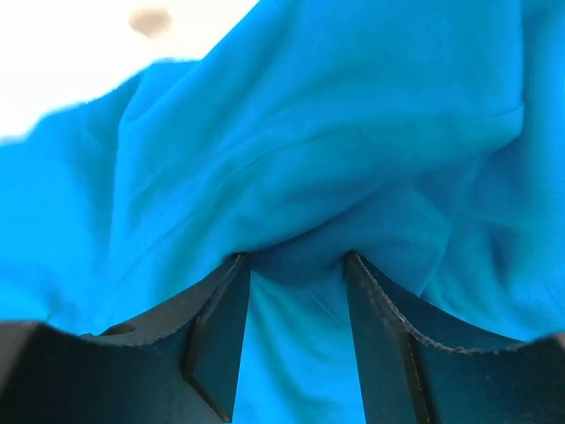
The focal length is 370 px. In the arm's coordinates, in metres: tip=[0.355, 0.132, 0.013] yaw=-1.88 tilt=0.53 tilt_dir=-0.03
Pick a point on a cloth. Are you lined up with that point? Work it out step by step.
Cloth: pixel (386, 120)
Spot straight below the gripper: (297, 261)
Offset right in the image ≈ 0.030 m
Offset up in the image ≈ 0.056 m
Image right, in the arm's axes = (cos(yaw), sin(yaw)) = (cos(-1.88), sin(-1.88)) = (-0.304, -0.953)
Image up, in the arm's axes = (-sin(yaw), cos(yaw)) = (0.953, -0.304)
Move = offset right * image right + offset up * image up = 0.030 * (-0.304, -0.953) + 0.056 * (0.953, -0.304) = (0.044, -0.046) m
Goal = tip + move = (0.355, 0.132) + (0.044, -0.046) = (0.399, 0.086) m
Distance to move = sqrt(0.044^2 + (-0.046)^2) = 0.064 m
Lined up (within 0.02 m)? 0.064 >= 0.02, so no
